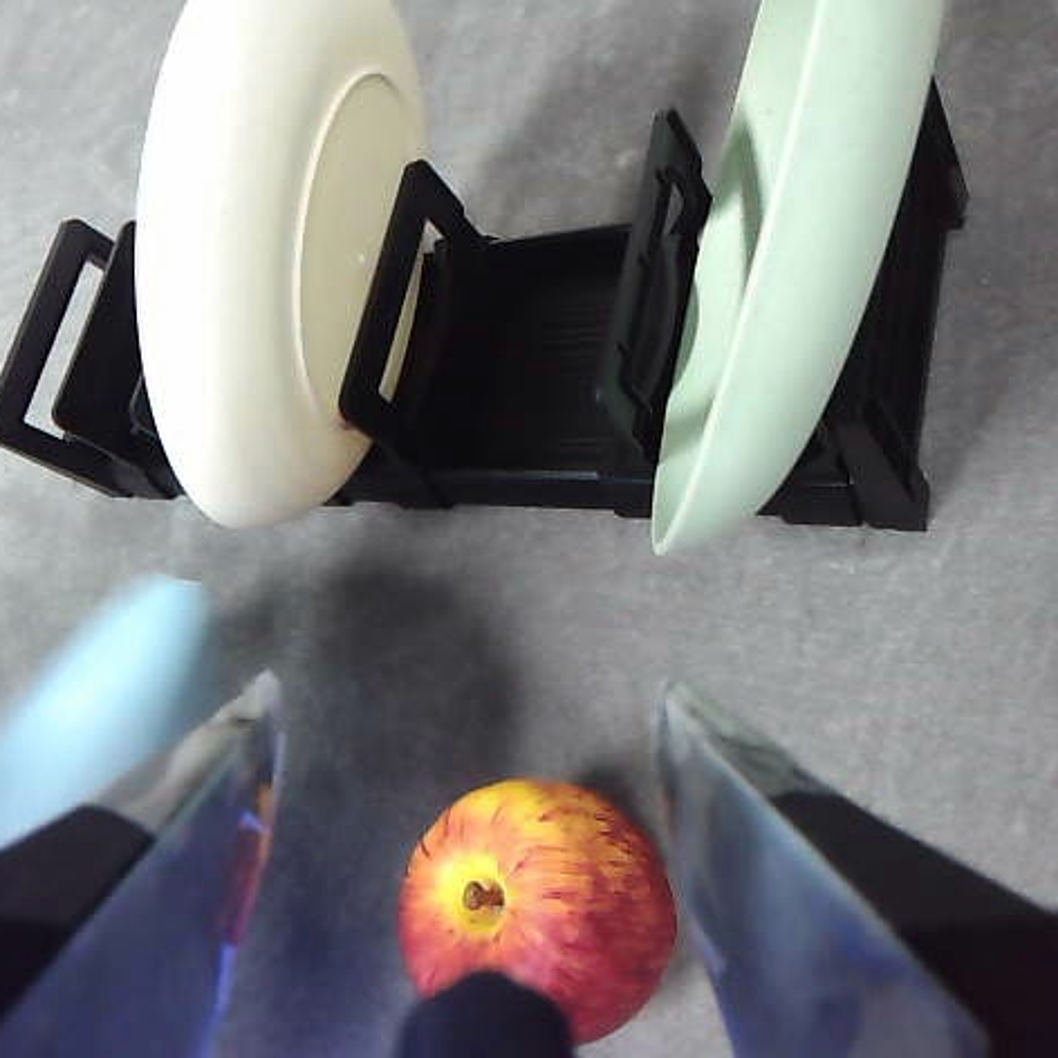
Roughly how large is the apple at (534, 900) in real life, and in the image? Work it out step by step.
True size ≈ 7.6 cm
Endpoints: (409, 861), (674, 945)
Apparent size = √((674 − 409)² + (945 − 861)²) = 278 px
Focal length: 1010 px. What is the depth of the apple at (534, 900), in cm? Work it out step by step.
Distance from the camera = focal length × true size / apparent size = 1010 × 7.6 / 278 = 27.6 cm
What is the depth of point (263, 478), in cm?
31.5
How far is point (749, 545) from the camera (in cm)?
33.3
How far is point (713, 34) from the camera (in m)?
0.419
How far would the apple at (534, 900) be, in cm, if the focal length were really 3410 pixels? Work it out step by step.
Distance from the camera = focal length × true size / apparent size = 3410 × 7.6 / 278 = 93.2 cm
